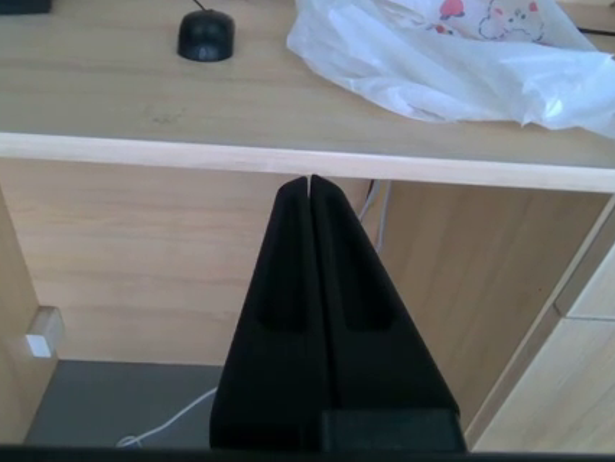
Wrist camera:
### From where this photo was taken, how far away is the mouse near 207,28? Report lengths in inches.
The depth is 16.4 inches.

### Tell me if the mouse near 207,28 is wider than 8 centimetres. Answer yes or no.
no

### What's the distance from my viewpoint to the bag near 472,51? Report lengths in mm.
282 millimetres or so.

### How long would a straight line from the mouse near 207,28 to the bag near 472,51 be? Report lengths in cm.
Roughly 23.5 centimetres in a straight line.

